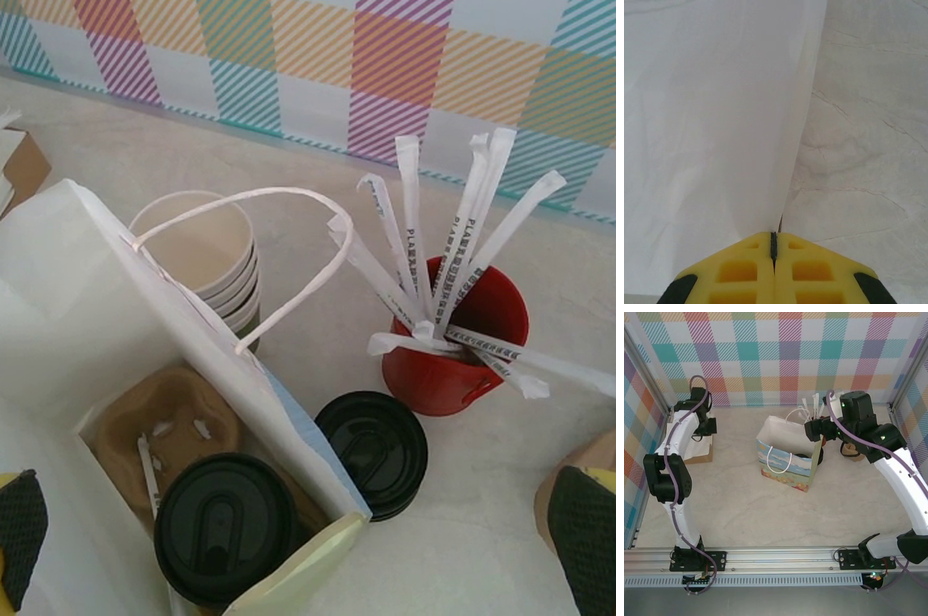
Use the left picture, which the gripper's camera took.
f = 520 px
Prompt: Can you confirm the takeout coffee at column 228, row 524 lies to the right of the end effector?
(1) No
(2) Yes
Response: 1

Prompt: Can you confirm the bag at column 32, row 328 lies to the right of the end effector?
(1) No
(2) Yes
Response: 1

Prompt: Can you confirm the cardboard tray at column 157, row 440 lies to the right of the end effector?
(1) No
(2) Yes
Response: 1

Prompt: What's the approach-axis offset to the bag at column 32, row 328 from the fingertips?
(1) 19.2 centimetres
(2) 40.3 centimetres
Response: 1

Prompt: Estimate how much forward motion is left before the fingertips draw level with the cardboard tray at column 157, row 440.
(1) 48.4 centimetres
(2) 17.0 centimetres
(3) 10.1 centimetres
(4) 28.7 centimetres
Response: 4

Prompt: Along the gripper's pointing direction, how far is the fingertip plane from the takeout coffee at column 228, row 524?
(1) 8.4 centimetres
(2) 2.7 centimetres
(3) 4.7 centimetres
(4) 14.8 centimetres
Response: 4

